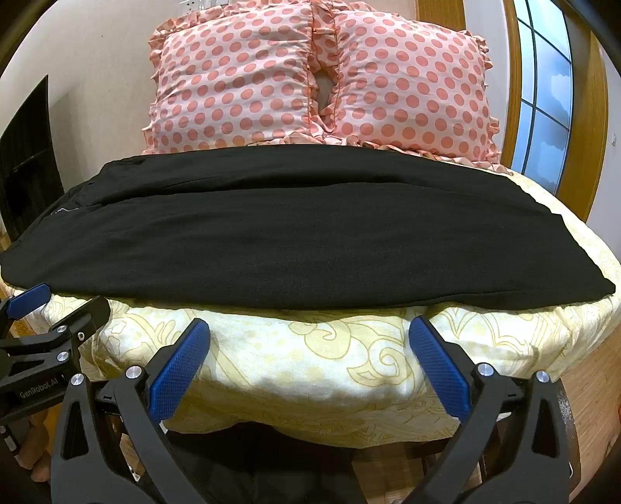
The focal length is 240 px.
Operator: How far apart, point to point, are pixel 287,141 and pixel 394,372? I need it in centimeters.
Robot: 46.3
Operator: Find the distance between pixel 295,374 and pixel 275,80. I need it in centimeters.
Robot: 54.1
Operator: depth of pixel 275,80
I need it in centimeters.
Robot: 42.0
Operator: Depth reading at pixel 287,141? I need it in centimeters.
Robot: 45.2
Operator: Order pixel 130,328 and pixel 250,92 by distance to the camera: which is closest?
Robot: pixel 130,328
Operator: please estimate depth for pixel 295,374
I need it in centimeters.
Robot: 9.4
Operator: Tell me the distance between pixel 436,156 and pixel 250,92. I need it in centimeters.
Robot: 42.2
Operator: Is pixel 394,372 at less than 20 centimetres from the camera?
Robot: yes
